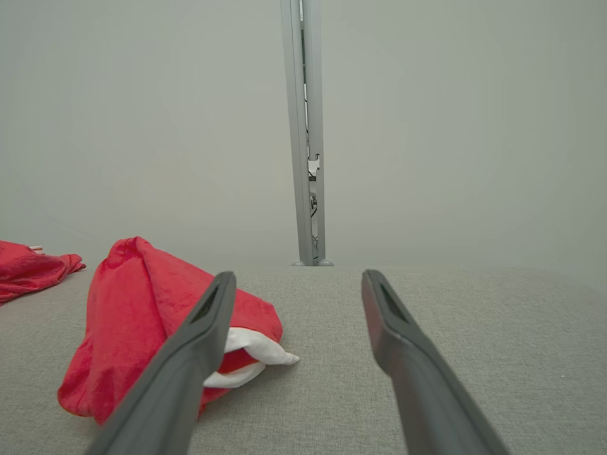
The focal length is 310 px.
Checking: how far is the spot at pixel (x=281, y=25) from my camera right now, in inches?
25.3 inches
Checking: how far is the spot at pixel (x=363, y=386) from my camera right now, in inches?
9.9 inches
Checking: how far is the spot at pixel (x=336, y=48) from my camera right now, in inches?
25.6 inches
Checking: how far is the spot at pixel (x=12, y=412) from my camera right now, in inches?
9.2 inches
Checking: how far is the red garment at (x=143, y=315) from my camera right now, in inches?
9.2 inches
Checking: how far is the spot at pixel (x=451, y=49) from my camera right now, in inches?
24.7 inches
